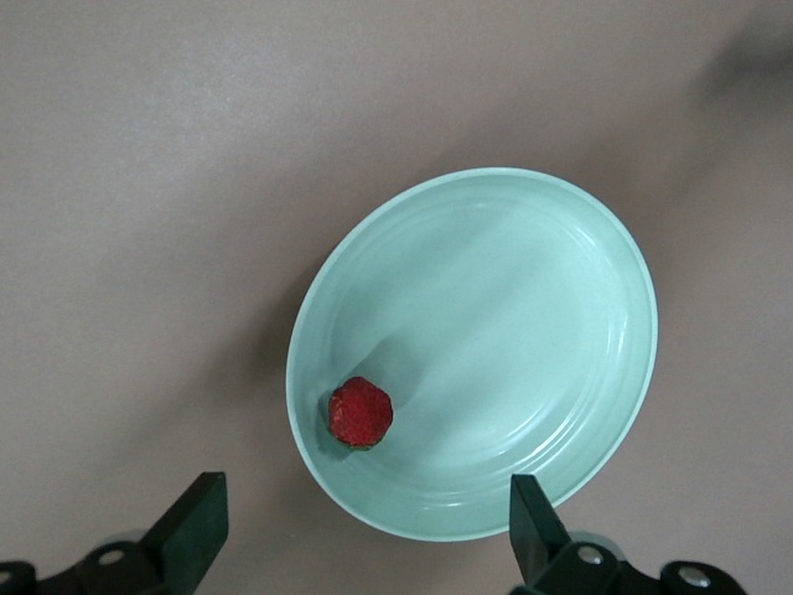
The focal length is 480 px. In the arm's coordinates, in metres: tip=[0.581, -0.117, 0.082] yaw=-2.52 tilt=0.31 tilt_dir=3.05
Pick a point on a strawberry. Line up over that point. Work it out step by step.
Strawberry: at (359, 408)
Where the gripper would land: (344, 394)
Gap right in the picture ≈ 0.006 m
Gap up in the picture ≈ -0.005 m
Picture right, in the arm's axes = (cos(yaw), sin(yaw)) = (cos(-2.52), sin(-2.52)) = (-0.813, -0.582)
Picture up, in the arm's axes = (-sin(yaw), cos(yaw)) = (0.582, -0.813)
Move = gap right · picture right + gap up · picture up = 0.006 · (-0.813, -0.582) + (-0.005) · (0.582, -0.813) = (-0.008, 0.001) m
Goal = tip + move = (0.581, -0.117) + (-0.008, 0.001) = (0.573, -0.116) m
Distance to move = √((-0.008)² + 0.001²) = 0.008 m
Lined up before moving (within 0.02 m)? 0.008 < 0.02, so yes
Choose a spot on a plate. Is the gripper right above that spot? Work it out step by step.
Plate: at (491, 296)
Where the gripper would land: (344, 394)
Gap right in the picture ≈ 0.081 m
Gap up in the picture ≈ 0.036 m
Picture right, in the arm's axes = (cos(yaw), sin(yaw)) = (cos(-2.52), sin(-2.52)) = (-0.813, -0.582)
Picture up, in the arm's axes = (-sin(yaw), cos(yaw)) = (0.582, -0.813)
Move = gap right · picture right + gap up · picture up = 0.081 · (-0.813, -0.582) + 0.036 · (0.582, -0.813) = (-0.045, -0.076) m
Goal = tip + move = (0.581, -0.117) + (-0.045, -0.076) = (0.536, -0.193) m
Distance to move = √((-0.045)² + (-0.076)²) = 0.088 m
Lined up (within 0.02 m)? 0.088 ≥ 0.02, so no
